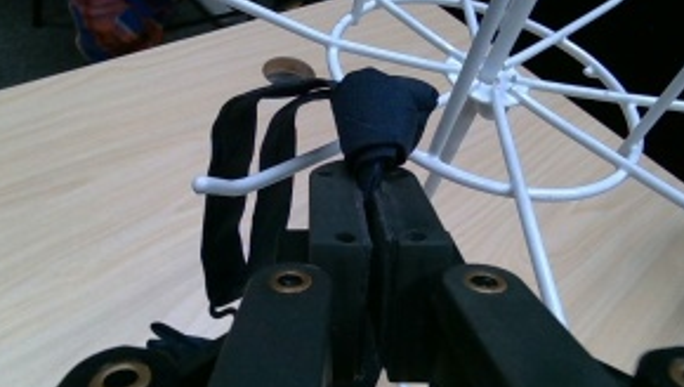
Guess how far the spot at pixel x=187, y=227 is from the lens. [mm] Estimated at 343 millimeters.
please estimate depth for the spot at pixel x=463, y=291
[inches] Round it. It's roughly 3 inches from the lens.
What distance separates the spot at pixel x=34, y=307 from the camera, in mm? Close to 284 millimeters.
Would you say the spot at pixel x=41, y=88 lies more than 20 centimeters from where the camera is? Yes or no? yes
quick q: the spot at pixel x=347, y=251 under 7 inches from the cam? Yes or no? yes
